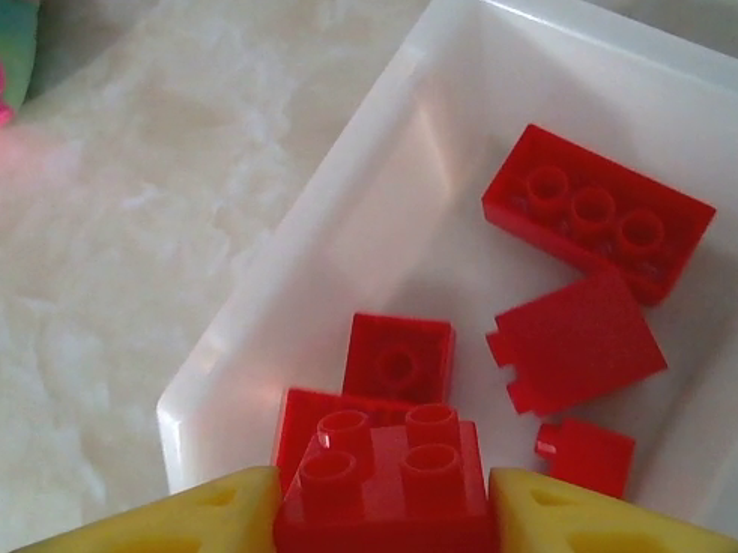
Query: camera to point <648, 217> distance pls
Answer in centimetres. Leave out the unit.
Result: 17.8
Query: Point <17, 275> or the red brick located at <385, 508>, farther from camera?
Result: point <17, 275>
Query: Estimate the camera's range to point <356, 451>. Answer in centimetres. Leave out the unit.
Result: 10.2
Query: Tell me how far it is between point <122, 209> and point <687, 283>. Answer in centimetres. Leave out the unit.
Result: 22.5
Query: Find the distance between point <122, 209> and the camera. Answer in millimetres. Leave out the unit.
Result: 260
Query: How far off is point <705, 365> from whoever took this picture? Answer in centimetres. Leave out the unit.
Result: 18.1
